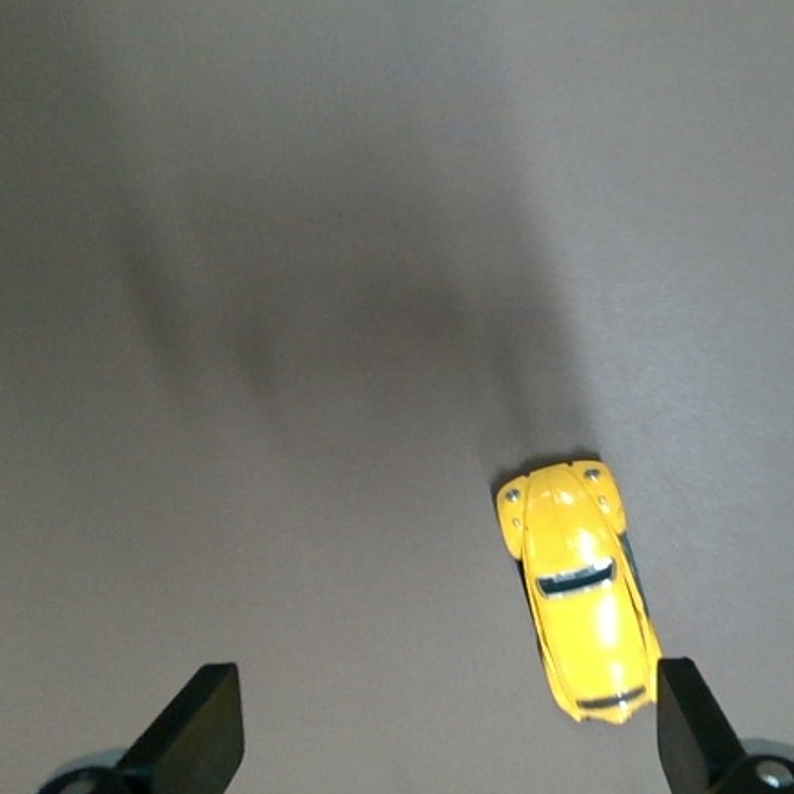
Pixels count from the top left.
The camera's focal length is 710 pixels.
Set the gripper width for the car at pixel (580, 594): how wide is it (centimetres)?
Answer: 4.0
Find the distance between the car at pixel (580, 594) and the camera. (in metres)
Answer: 0.248
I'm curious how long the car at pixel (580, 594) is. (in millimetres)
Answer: 98
